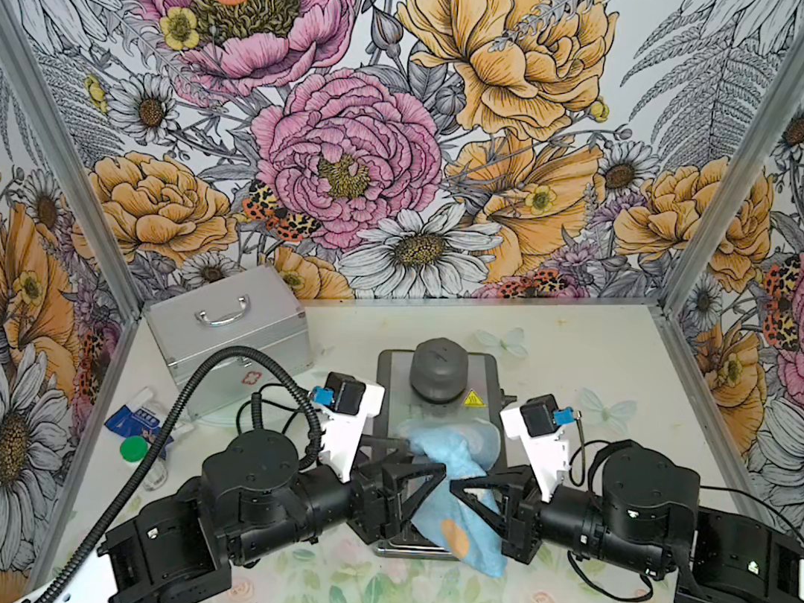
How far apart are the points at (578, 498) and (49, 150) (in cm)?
97.8
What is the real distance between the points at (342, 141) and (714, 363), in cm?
84.4
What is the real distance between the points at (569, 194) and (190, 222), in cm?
73.6
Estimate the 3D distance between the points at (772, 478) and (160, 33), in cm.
122.7
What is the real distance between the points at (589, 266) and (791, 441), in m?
0.494
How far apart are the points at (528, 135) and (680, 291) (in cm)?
52.8
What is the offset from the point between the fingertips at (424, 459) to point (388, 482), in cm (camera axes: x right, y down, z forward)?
-3.9, 0.4, -8.3
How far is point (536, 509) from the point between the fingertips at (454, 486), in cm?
10.9
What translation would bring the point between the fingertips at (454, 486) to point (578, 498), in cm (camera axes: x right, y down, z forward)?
10.5, -0.7, -7.7
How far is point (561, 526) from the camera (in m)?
0.515
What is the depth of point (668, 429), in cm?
103.8
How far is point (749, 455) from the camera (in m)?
1.030
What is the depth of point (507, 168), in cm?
103.1
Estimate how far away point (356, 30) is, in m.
0.854
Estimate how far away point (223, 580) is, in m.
0.451
